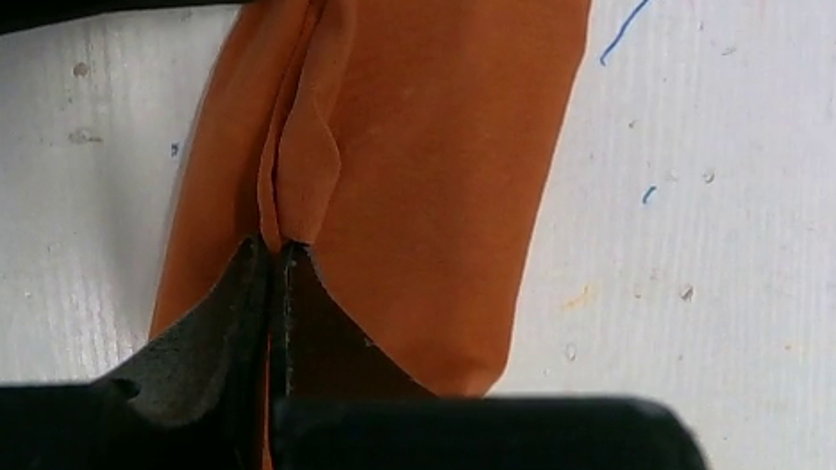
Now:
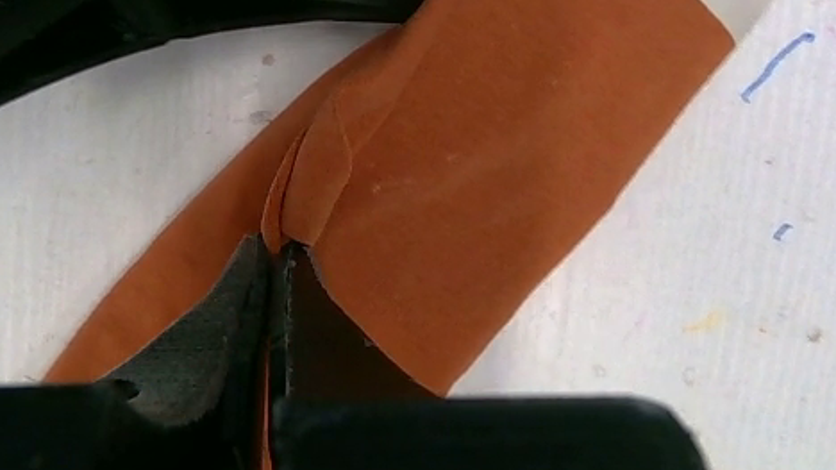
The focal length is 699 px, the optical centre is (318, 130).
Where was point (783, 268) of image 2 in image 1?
[652, 232]
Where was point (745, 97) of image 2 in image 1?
[603, 61]
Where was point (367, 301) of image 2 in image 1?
hidden
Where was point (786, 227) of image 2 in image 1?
[652, 190]
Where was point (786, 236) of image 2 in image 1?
[652, 199]
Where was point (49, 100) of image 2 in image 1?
out of view
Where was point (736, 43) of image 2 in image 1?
[589, 5]
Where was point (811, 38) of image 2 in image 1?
out of view
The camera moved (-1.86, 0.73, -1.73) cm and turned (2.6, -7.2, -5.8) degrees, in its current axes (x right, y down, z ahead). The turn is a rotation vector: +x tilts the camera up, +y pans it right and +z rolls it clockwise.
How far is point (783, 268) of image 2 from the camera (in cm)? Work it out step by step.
In image 1: (652, 232)
Lens distortion: small
Without the rotation = (652, 232) rotated by (-2.6, 7.2, 5.8) degrees = (756, 314)
Shift in y = 314 - 268 = 46 px
Pixels from centre = 314 - 130 = 184 px
Depth = (focal length · move down - pixels from centre · move ahead) / shift = (699 · 0.73 - 184 · (-1.73)) / 46 = (510.27 - (-318.32)) / 46 = 828.59 / 46 = 18.0 cm
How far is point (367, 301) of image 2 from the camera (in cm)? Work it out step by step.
In image 1: hidden, so can't triangulate
Depth by eye ≈ 17.3 cm
